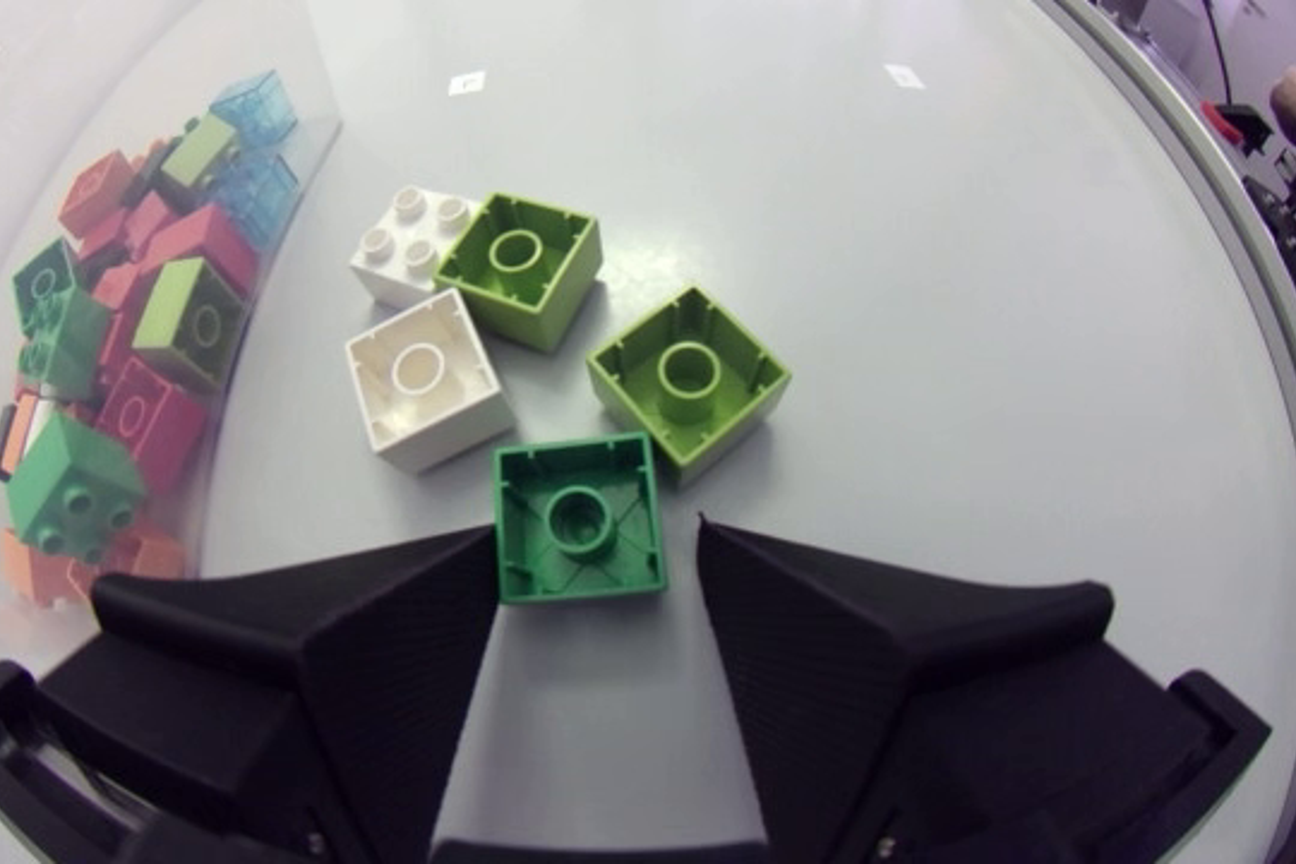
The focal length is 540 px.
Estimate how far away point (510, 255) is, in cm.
13.6
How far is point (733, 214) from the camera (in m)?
0.157
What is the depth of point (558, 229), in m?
0.136
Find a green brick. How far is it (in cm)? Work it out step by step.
Position in the image: (524, 260)
Edge pixels: (463, 233), (584, 297)
Size in the image = √((584 − 463)² + (297 − 233)²) = 137 px
Actual size ≈ 3.6 cm
Distance from the camera = focal length × actual size ÷ size in the image = 540 × 3.6 ÷ 137 = 14.2 cm
